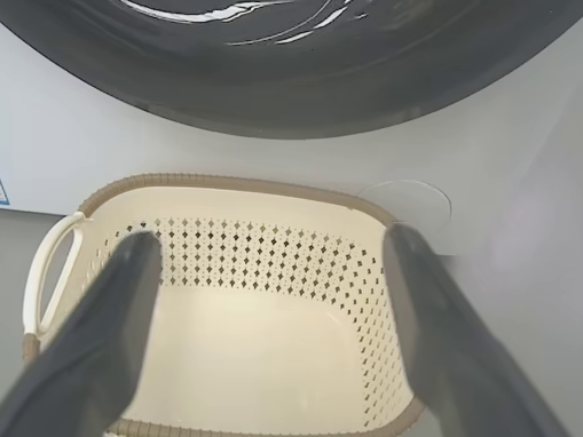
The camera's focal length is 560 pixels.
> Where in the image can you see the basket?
x=229, y=328
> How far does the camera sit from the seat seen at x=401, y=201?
no seat in view
